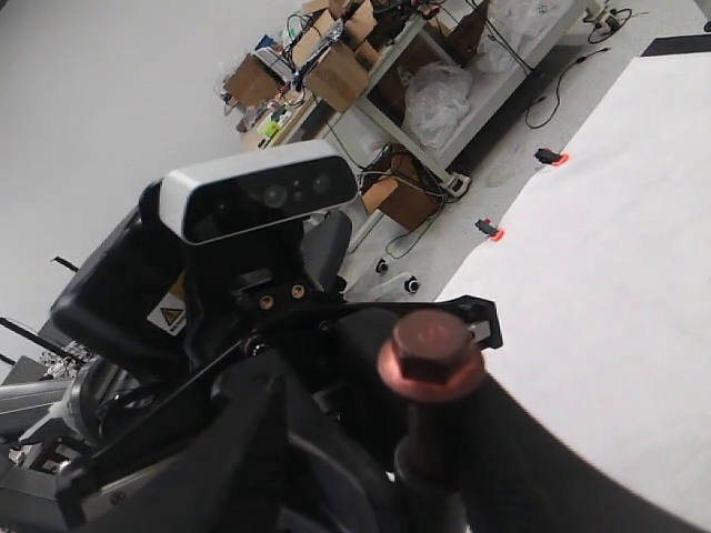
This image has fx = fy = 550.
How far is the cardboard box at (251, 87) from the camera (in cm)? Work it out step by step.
Real size ≈ 25.0 cm
Edges: (239, 102), (266, 69)
Apparent size = √((266 − 239)² + (102 − 69)²) = 43 px
Distance from the camera = focal length × real size / apparent size = 550 × 25.0 / 43 = 319.8 cm
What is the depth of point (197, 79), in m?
3.395
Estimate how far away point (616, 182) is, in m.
0.593
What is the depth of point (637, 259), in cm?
51.0
